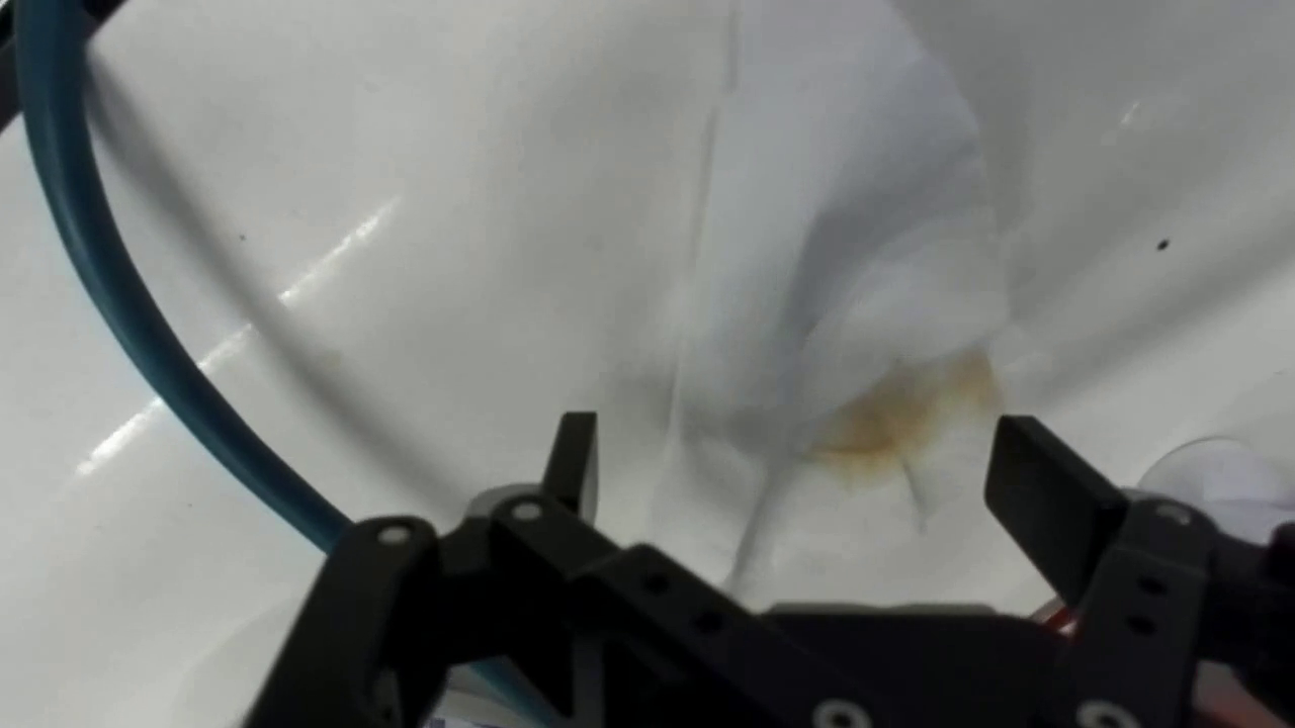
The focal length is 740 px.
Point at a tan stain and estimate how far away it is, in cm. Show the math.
Pixel: (883, 428)
Edges: (820, 462), (990, 364)
Size in the image = √((990 − 820)² + (462 − 364)²) = 196 px
True size ≈ 5.0 cm
Depth = focal length × true size / size in the image = 740 × 5.0 / 196 = 18.9 cm
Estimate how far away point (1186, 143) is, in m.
0.17
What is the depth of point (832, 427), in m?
0.19
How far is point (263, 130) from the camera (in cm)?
13.9
